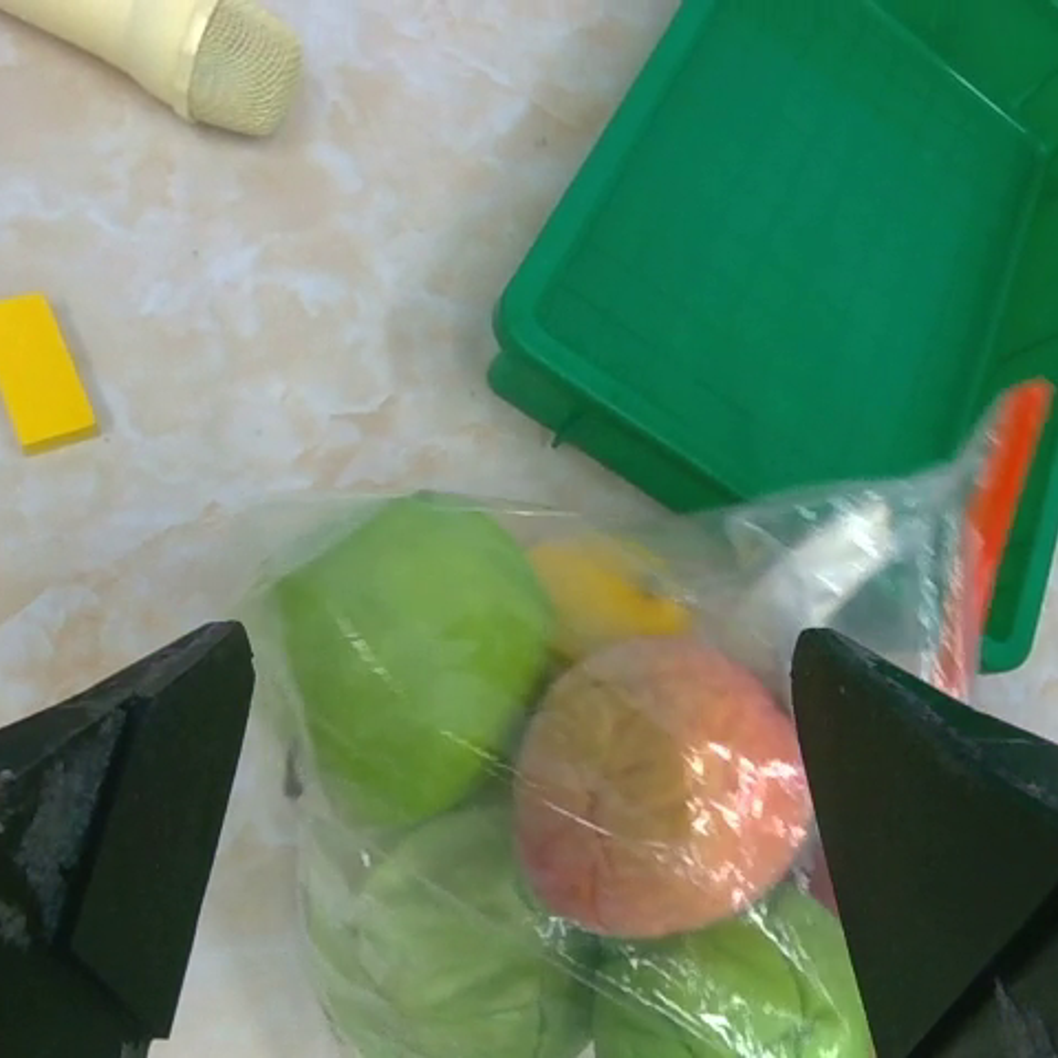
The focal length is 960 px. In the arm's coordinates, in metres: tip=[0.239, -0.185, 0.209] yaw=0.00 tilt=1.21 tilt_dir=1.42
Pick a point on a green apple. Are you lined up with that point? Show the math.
Green apple: at (761, 1008)
Where the gripper would land, going straight down: (300, 751)
Error right in the picture ~ 0.094 m
Error up in the picture ~ -0.067 m
Picture right, in the arm's axes = (cos(yaw), sin(yaw)) = (cos(0.00), sin(0.00)) = (1.000, 0.000)
Picture up, in the arm's axes = (-sin(yaw), cos(yaw)) = (0.000, 1.000)
Move = error right * picture right + error up * picture up = 0.094 * (1.000, 0.000) + (-0.067) * (0.000, 1.000) = (0.094, -0.067) m
Goal = tip + move = (0.239, -0.185) + (0.094, -0.067) = (0.333, -0.252) m
Length of the move = sqrt(0.094**2 + (-0.067)**2) = 0.115 m
Lined up (within 0.02 m)? 0.115 >= 0.02, so no
